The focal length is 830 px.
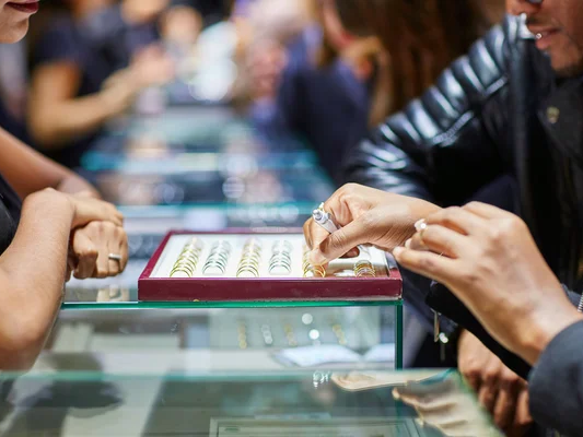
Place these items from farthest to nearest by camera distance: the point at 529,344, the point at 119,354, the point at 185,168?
the point at 185,168 > the point at 119,354 > the point at 529,344

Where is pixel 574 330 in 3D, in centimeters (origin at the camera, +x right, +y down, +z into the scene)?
(27, 10, 78)

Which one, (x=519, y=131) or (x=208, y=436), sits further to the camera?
(x=519, y=131)

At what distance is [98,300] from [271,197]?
4.16ft

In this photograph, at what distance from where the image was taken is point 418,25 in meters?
2.25

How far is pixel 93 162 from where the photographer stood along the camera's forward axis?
2.70 meters

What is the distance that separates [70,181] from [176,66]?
4100 millimetres

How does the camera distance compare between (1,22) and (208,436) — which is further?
(1,22)

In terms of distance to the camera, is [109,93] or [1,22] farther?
[109,93]

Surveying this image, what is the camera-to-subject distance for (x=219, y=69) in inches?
216

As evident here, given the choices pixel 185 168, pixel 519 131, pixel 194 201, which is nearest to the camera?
pixel 519 131

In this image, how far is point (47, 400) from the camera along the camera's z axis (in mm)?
993

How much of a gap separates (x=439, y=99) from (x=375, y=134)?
16cm

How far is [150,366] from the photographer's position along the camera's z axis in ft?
3.66

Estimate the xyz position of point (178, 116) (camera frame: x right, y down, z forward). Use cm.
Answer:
(-59, -53, 433)

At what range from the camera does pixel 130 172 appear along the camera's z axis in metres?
2.54

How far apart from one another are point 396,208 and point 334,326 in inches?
13.0

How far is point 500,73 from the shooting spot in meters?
1.64

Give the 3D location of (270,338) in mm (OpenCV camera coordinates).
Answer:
(-30, 174, 1203)

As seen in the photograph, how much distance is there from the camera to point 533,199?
62.2 inches

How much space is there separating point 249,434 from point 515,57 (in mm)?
997

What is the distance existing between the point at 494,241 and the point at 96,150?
2.40 m

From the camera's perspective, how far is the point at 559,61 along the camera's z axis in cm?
138
